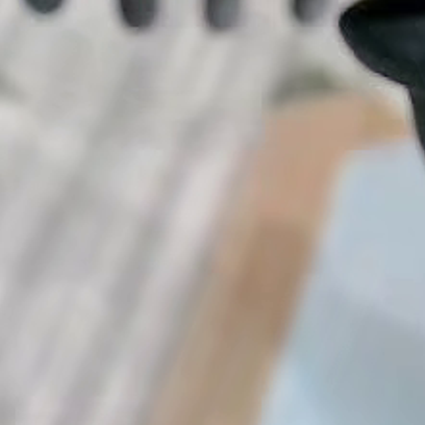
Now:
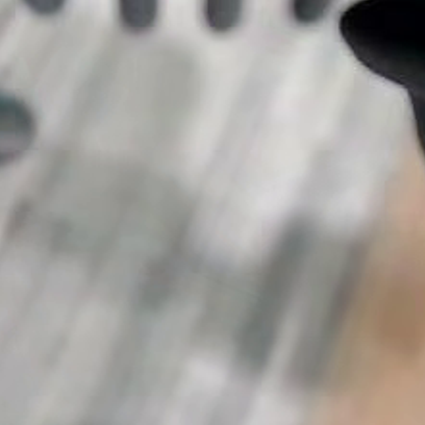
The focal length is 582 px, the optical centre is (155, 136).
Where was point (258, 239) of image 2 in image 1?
[146, 186]
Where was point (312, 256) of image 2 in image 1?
[187, 201]
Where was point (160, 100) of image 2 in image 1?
[71, 73]
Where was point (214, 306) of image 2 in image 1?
[109, 238]
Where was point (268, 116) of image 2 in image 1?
[156, 90]
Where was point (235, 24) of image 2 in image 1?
on the gripper
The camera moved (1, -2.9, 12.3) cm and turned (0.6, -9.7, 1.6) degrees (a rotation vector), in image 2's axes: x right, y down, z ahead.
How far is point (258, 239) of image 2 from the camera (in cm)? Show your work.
Same point in image 1: (146, 186)
Lens distortion: small
With the camera's turn undone = (146, 186) rotated by (-0.6, 9.7, -1.6) degrees = (247, 192)
Parallax in y = 192 - 239 = -47 px
Pixels from centre = 192 - 136 = 56 px
Depth = (focal length * move down - pixels from centre * move ahead) / parallax = (582 * (-2.9) - 56 * 12.3) / (-47) = (-1687.8 - 688.8) / (-47) = -2376.6 / (-47) = 50.6 cm
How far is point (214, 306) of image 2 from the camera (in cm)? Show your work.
Same point in image 1: (109, 238)
Lens distortion: small
With the camera's turn undone = (109, 238) rotated by (-0.6, 9.7, -1.6) degrees = (211, 244)
Parallax in y = 244 - 306 = -62 px
Pixels from centre = 244 - 136 = 108 px
Depth = (focal length * move down - pixels from centre * move ahead) / parallax = (582 * (-2.9) - 108 * 12.3) / (-62) = (-1687.8 - 1328.4) / (-62) = -3016.2 / (-62) = 48.6 cm
